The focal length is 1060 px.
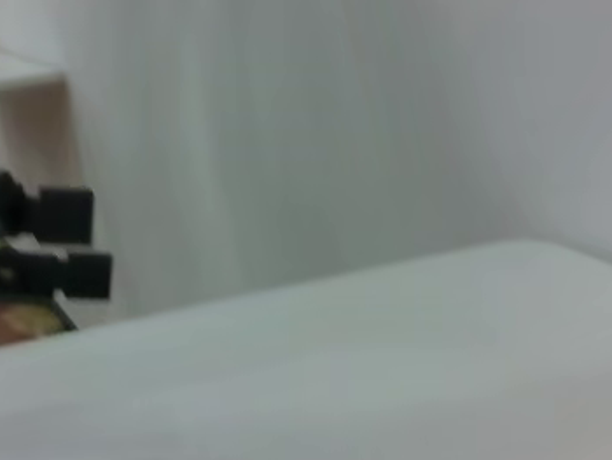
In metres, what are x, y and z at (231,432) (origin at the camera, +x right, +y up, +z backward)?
(-0.035, -0.097, -0.502)

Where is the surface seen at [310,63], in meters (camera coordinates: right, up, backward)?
(0.004, 0.161, -1.038)

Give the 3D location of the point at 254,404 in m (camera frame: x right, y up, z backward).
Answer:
(-0.026, -0.088, -0.528)

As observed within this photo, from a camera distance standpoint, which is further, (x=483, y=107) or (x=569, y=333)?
(x=483, y=107)

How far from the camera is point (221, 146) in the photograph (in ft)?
4.231

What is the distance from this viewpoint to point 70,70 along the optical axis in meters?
1.837

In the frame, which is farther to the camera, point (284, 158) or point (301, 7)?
point (284, 158)

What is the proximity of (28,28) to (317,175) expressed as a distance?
1163 mm

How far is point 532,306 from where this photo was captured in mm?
637

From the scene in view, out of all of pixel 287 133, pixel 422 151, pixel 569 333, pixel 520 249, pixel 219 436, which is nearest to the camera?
pixel 219 436

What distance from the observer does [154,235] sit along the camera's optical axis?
1610 mm

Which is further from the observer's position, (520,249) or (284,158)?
(284,158)

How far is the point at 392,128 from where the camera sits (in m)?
0.927

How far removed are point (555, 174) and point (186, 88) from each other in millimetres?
703

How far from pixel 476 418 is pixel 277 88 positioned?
664mm

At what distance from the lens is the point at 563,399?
517mm

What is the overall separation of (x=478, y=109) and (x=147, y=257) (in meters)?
0.958

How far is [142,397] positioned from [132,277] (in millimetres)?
1250

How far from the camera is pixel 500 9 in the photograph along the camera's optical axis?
2.488 feet

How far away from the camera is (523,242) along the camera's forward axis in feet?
2.492

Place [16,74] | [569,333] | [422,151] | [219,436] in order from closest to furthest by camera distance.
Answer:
1. [219,436]
2. [569,333]
3. [422,151]
4. [16,74]

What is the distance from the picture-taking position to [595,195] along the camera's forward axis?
715mm

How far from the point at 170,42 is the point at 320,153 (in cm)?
39.8
